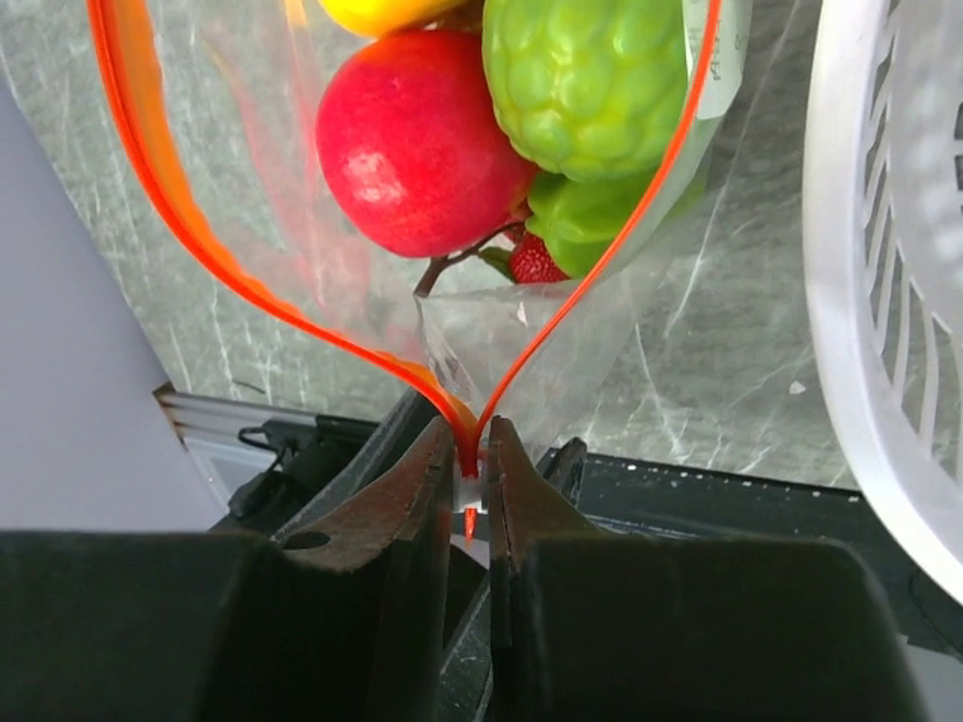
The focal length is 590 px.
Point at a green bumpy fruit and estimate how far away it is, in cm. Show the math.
Position in the image: (587, 75)
Edge pixels: (491, 91), (686, 91)
Apparent size = 686 - 491 = 195 px
Actual size ≈ 5.7 cm
Distance = focal length * actual size / apparent size = 590 * 5.7 / 195 = 17.2 cm
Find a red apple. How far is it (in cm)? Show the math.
Position in the image: (423, 169)
Edge pixels: (373, 44), (464, 249)
Apparent size = sqrt((464 - 373)^2 + (249 - 44)^2) = 224 px
Actual size ≈ 7.3 cm
Distance = focal length * actual size / apparent size = 590 * 7.3 / 224 = 19.2 cm
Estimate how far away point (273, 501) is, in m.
0.511
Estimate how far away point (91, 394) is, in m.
0.675
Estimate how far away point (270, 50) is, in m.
0.397
